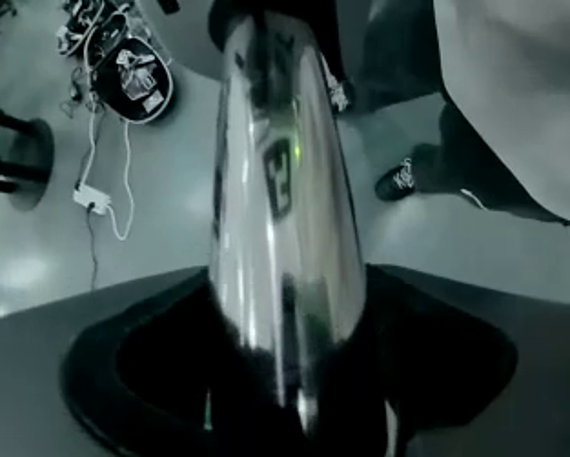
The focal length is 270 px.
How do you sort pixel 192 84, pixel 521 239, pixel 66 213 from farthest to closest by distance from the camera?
1. pixel 66 213
2. pixel 192 84
3. pixel 521 239

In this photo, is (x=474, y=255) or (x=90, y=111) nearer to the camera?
(x=474, y=255)

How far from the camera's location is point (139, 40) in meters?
0.946

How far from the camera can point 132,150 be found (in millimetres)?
1121

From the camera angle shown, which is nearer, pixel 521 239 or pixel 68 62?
pixel 521 239

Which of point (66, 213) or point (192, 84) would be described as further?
point (66, 213)

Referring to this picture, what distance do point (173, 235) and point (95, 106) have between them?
2.689ft

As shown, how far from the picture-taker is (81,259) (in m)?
1.212

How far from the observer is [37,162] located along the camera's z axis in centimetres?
125.0

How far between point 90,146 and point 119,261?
58.7 centimetres

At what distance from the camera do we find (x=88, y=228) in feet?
3.909

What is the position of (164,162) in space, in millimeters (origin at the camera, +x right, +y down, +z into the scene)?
(-509, -253, 1089)

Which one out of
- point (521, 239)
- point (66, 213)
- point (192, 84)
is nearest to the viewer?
point (521, 239)

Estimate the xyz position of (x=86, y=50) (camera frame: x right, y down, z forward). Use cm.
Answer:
(-108.0, -85.3, 105.4)

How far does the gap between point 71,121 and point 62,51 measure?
1.412 feet

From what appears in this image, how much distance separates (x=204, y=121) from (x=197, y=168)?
20.0cm

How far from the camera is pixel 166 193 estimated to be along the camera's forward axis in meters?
1.093

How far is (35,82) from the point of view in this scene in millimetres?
1290

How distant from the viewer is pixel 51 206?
1.250m

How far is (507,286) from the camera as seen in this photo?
2.845 feet

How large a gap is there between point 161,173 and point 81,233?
552mm

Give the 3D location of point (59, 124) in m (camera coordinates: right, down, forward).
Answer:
(-1.291, -0.486, 1.229)

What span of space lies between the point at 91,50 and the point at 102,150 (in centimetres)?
57.3
